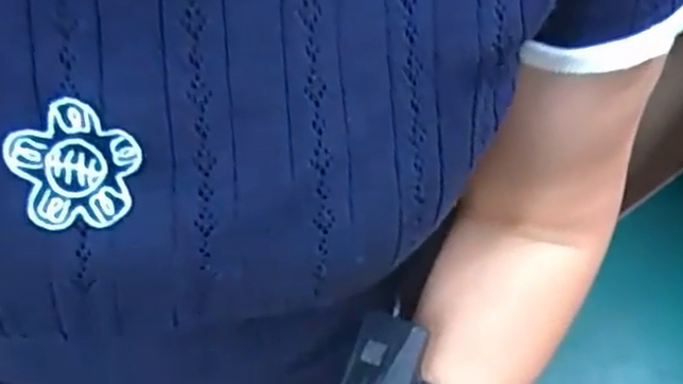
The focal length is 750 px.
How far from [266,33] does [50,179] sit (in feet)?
0.240

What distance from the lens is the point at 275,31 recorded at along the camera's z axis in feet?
0.650

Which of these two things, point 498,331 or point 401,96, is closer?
point 401,96

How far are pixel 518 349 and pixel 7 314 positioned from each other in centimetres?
23.4

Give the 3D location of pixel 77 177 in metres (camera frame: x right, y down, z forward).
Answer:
(-0.074, -0.004, 0.212)

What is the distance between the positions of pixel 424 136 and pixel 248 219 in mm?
57

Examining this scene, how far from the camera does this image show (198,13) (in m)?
0.194

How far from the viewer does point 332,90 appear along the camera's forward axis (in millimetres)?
206

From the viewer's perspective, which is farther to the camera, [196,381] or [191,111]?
[196,381]

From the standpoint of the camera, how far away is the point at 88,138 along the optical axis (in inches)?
8.14

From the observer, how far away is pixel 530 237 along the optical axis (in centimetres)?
36.0

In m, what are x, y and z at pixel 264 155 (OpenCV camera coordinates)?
(-0.021, -0.010, 0.210)

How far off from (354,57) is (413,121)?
1.09 inches

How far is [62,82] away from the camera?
0.198m

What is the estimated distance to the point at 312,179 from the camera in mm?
214

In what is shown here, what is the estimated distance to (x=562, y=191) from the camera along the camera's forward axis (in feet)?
1.117

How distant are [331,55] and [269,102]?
0.021 m

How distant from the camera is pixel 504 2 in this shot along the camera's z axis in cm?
21.3

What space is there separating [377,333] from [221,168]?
6.60 inches

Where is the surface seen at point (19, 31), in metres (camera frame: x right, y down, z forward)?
(-0.080, -0.040, 0.191)

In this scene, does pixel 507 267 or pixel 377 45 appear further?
pixel 507 267
